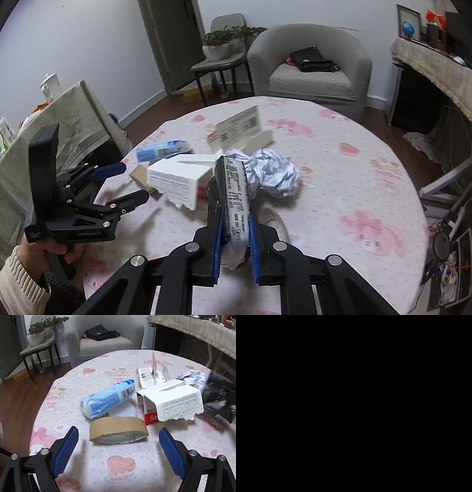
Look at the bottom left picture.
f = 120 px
Distance between the pink cloth near (119, 463) and the small opened white carton near (147, 378) please
7 inches

Distance between the torn white box near (172, 402) and the blue-and-white packet near (107, 400) please
3 inches

Distance between the flattened brown cardboard tape roll near (117, 428) and the grey armchair near (106, 344) please
37 inches

I'm wondering whether the blue-and-white packet near (107, 400) is less wide than 0.5 inches.
No

